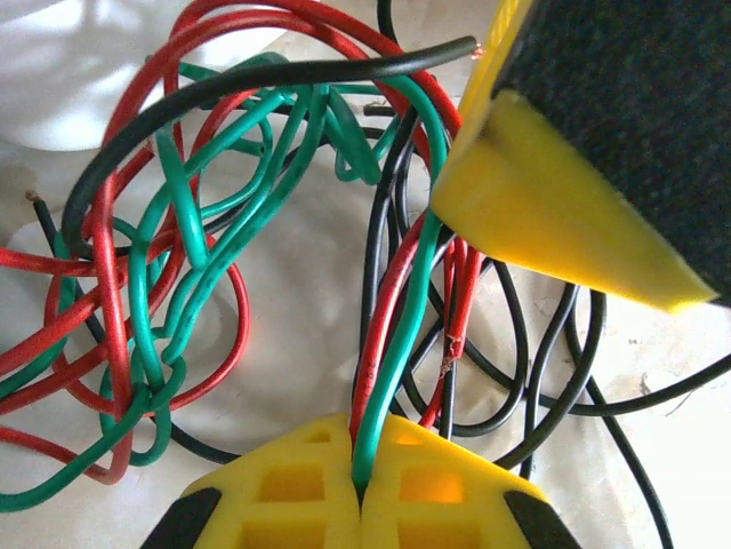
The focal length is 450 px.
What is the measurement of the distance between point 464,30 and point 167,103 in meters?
0.146

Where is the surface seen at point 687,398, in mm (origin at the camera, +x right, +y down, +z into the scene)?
(98, 36, 133)

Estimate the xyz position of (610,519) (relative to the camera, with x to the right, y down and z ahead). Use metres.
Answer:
(0.069, 0.066, 0.122)

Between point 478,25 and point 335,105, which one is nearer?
point 335,105

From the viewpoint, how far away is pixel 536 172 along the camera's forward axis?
4.6 centimetres

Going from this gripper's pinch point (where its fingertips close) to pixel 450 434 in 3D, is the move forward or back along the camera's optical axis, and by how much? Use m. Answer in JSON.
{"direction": "forward", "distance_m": 0.020}

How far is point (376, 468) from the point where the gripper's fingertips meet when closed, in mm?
24

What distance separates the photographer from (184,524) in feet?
0.185

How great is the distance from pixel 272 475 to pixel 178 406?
0.061 m

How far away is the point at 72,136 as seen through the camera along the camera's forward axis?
13.3 cm

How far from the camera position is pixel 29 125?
0.123 metres

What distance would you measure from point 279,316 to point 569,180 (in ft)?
0.336

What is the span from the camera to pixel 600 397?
0.129m

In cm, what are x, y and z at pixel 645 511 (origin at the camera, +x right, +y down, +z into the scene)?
(8.0, 6.4, 12.3)

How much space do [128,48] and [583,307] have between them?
149 millimetres

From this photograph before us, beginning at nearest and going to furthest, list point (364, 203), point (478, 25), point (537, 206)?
1. point (537, 206)
2. point (364, 203)
3. point (478, 25)

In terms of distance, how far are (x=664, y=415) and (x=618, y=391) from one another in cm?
1.5

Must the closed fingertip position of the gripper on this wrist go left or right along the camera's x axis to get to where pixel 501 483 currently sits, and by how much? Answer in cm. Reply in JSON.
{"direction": "right", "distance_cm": 2.0}

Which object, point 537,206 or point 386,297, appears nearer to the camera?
point 537,206

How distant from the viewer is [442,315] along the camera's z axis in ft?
0.436

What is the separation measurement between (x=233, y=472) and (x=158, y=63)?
68 mm

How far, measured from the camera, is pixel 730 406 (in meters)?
0.133

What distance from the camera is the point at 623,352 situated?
0.447 feet

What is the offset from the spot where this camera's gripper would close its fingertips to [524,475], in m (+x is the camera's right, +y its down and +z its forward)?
(0.044, 0.018, 0.025)

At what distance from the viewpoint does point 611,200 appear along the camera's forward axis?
4.4cm

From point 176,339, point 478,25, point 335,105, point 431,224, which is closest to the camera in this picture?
point 431,224

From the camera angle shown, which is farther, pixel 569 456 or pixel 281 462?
pixel 569 456
